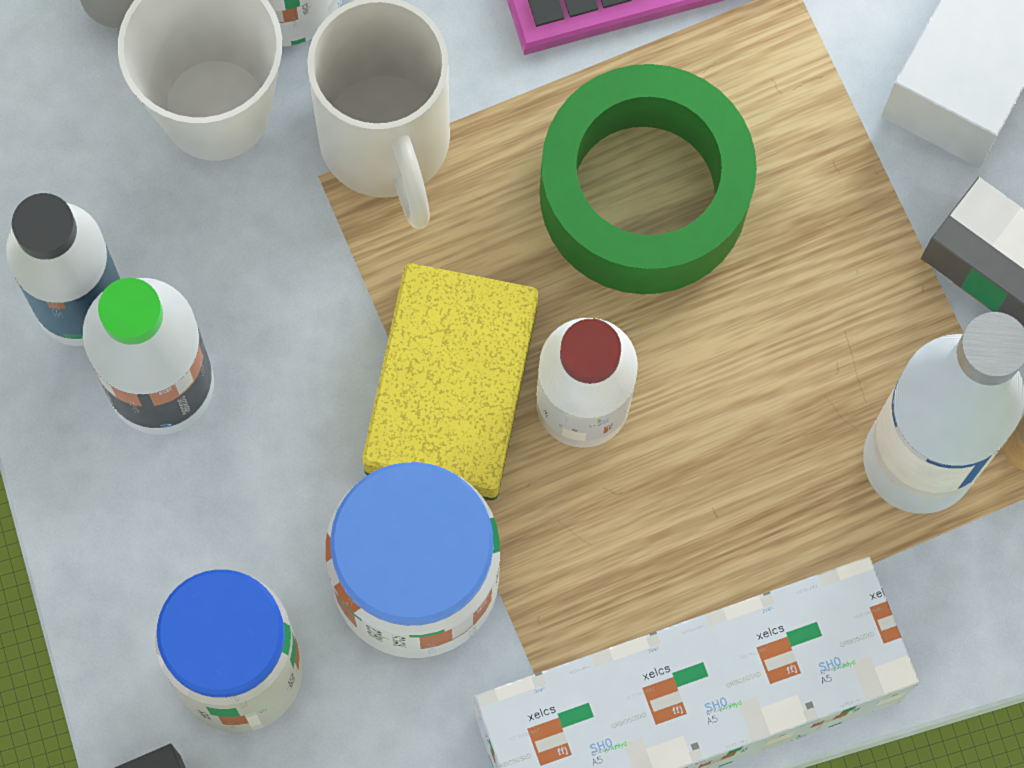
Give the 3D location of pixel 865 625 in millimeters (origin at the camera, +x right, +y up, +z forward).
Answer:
(175, -120, 1454)

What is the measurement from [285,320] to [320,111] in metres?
0.127

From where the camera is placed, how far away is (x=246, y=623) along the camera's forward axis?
1.393 meters

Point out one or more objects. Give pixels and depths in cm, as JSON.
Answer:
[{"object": "sponge", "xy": [452, 375], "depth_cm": 152.1}, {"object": "bottle", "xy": [585, 382], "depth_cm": 145.0}]

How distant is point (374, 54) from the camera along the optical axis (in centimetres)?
155.7

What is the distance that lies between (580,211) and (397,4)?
144 millimetres

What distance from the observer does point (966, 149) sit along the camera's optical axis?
1570mm

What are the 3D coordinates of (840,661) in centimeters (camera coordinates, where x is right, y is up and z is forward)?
(16.2, -13.7, 144.9)

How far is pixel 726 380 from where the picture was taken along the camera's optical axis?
1.554 m

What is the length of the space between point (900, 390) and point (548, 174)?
0.234 metres

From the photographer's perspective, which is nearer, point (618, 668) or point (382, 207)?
point (618, 668)

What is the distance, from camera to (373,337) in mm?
1558

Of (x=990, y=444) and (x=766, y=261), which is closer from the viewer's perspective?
(x=990, y=444)

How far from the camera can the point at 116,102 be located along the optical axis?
62.53 inches

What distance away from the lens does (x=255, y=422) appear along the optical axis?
60.84 inches

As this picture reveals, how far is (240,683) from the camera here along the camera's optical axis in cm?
138.5

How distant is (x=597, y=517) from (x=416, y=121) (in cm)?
23.0
